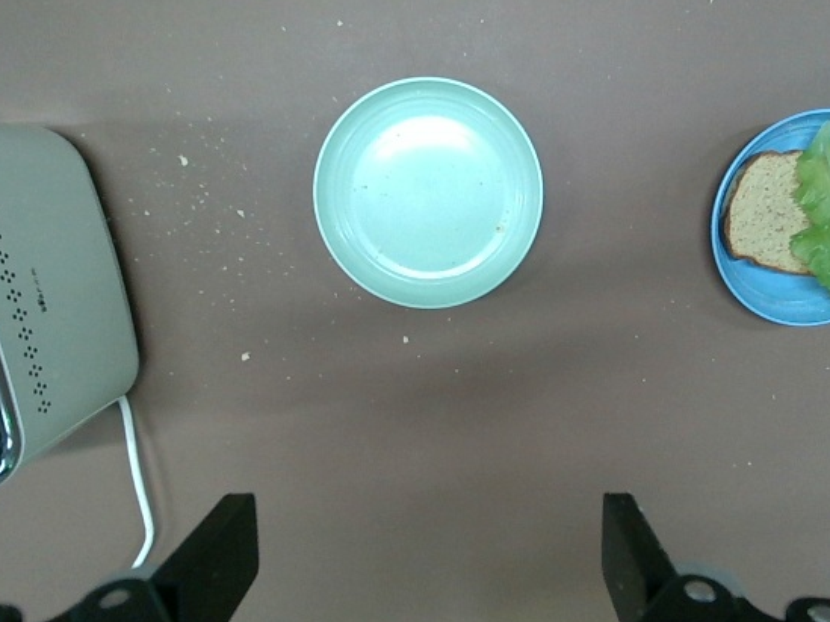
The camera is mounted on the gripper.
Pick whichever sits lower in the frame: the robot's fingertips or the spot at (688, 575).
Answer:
the spot at (688, 575)
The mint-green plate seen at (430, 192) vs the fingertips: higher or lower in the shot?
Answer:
higher
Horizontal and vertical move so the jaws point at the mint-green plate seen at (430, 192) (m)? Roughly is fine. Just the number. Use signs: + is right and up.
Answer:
[-0.02, +0.11]
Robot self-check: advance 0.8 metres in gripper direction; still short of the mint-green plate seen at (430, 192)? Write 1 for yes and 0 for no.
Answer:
0
